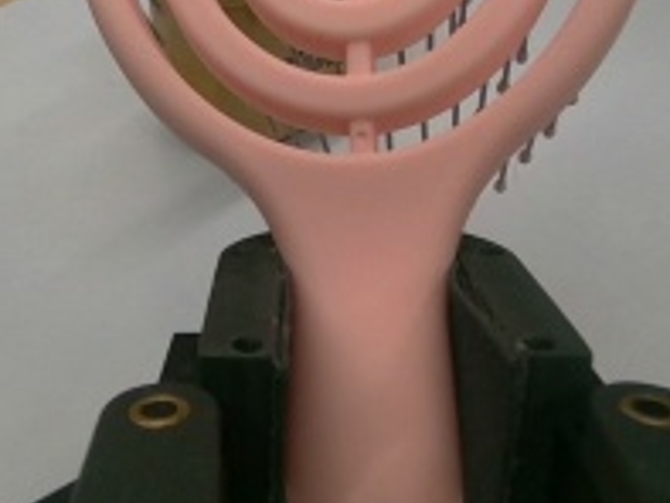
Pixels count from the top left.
**What depth would a depth sensor at the camera report for the surface at (460, 56)? A rough figure will do.**
80 mm

**What distance is the surface at (195, 124) from the camera at? A rough figure will do.**
82 mm

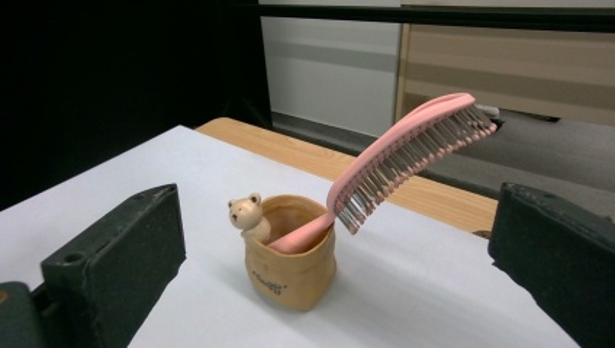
**What depth would a depth sensor at the camera report for the surface at (225, 261)? A rough figure will do.**
330 mm

**What distance is the surface at (52, 144) from the camera at? A rough figure will do.**
1102 mm

